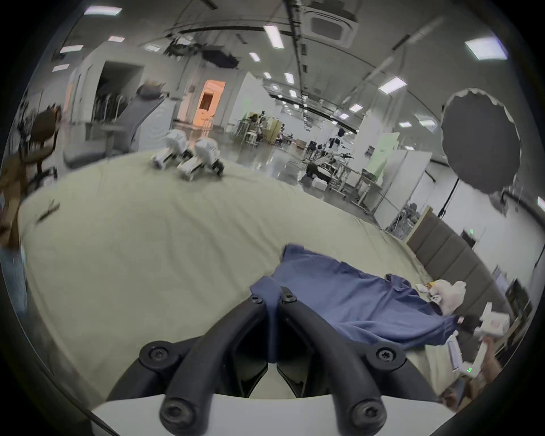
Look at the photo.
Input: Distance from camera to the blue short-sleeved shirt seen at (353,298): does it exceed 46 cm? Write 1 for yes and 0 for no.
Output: 0
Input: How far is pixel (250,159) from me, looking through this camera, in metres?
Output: It's roughly 3.510 m from the lens.
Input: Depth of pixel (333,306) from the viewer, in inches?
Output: It's about 11.5 in away.
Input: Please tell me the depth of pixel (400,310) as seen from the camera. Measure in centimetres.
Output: Roughly 32.5 cm from the viewpoint.
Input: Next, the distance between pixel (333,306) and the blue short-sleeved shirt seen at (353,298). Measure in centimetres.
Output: I get 7.9 cm.
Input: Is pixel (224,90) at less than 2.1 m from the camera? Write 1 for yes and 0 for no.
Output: 0
